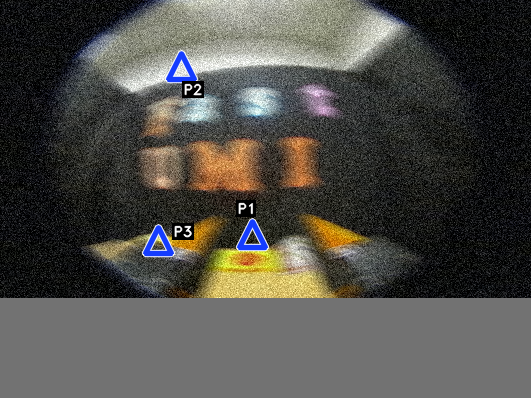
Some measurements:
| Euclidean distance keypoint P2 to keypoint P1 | 176.8 cm. |
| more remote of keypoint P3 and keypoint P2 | Keypoint P2. |
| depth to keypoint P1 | 67.2 cm. |
